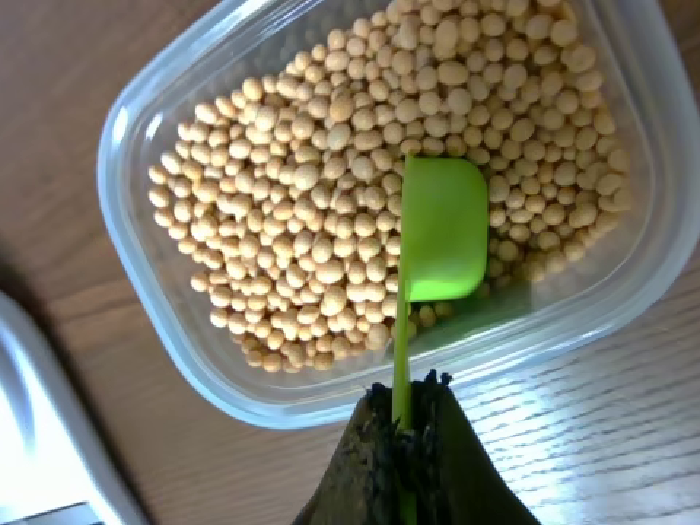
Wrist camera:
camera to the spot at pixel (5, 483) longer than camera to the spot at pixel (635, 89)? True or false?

true

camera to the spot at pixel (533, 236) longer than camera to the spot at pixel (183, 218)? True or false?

false

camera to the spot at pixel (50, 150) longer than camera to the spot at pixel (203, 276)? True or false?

true

